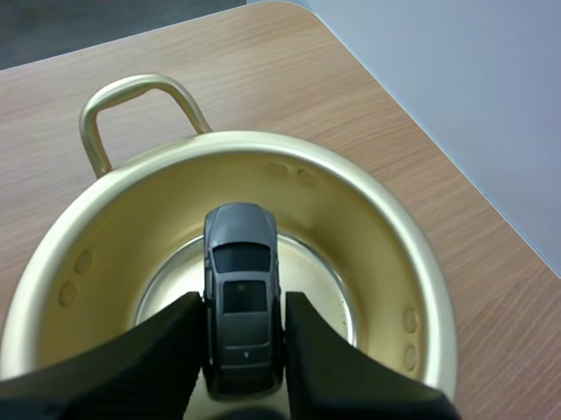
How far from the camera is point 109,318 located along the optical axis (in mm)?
168

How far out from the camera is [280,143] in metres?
0.16

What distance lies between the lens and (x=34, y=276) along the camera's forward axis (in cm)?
12.8

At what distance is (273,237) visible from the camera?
0.12 meters

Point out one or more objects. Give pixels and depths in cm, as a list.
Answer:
- small dark grey car (243, 302): 10.7 cm

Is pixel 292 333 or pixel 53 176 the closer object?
pixel 292 333

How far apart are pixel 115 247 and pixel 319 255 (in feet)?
0.36

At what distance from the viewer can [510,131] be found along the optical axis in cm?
20.3

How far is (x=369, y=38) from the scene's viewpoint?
274 millimetres

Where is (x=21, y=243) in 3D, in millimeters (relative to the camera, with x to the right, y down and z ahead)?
(-162, 19, 209)

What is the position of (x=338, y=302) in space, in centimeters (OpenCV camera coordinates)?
(3.1, 5.0, 19.1)

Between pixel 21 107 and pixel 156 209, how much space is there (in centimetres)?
17.8

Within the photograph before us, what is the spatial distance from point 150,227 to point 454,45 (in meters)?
0.21

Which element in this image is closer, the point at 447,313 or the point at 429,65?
the point at 447,313

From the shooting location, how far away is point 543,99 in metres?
0.18

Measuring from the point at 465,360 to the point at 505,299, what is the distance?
48 mm

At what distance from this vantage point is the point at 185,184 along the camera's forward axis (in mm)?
171
